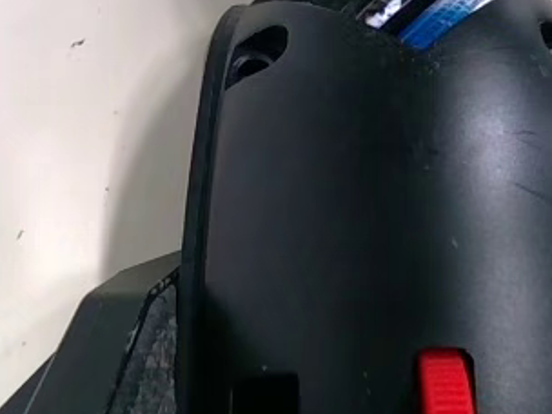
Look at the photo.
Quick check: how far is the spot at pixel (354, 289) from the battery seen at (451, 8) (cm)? I get 4cm.
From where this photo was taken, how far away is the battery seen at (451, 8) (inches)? It's roughly 4in from the lens.
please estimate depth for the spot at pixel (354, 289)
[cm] 8cm or so.
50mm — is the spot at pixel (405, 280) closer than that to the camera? no
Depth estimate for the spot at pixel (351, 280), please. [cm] It's 8cm away.
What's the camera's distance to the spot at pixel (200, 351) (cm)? It's about 8cm away.
